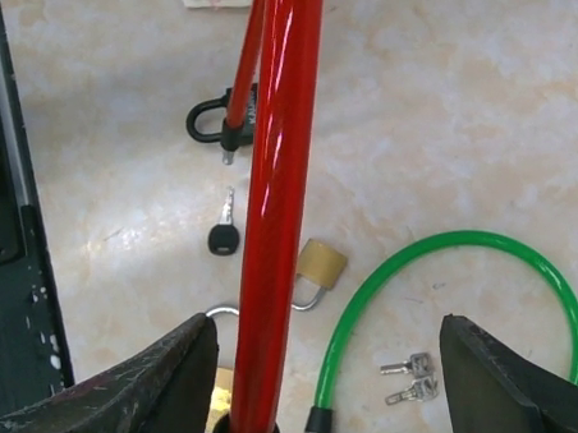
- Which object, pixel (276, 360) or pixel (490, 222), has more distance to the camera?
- Pixel (490, 222)
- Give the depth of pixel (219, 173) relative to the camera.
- 51.1 centimetres
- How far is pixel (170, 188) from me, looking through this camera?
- 51.3 centimetres
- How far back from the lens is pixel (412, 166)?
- 48.8 centimetres
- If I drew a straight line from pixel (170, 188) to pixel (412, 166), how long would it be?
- 21.7 centimetres
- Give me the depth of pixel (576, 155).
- 47.1 centimetres
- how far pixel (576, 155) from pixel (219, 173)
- 32.0 centimetres
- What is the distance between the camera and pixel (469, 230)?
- 45.5 centimetres
